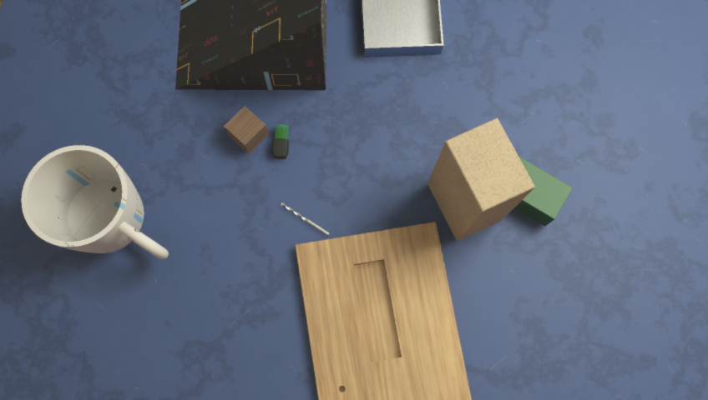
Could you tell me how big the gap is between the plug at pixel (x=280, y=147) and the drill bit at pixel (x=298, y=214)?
Approximately 43 millimetres.
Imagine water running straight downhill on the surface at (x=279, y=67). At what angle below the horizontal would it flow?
Approximately 90 degrees.
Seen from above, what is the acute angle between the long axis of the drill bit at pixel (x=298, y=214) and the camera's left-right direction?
Approximately 34 degrees.
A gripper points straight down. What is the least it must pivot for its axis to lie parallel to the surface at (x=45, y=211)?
Approximately 5 degrees.
